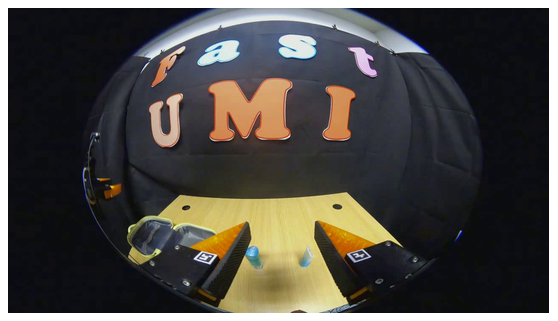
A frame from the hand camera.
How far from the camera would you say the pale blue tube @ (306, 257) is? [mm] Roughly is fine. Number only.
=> 300
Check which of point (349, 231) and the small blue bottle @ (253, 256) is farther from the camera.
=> point (349, 231)
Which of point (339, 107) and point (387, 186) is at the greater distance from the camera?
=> point (387, 186)
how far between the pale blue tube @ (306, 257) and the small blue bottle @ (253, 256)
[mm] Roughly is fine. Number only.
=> 153
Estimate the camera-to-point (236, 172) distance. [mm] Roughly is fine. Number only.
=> 651
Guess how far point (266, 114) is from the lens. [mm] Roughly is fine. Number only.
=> 536
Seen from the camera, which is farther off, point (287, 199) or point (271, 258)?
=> point (287, 199)
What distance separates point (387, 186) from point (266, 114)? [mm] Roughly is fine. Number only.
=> 966
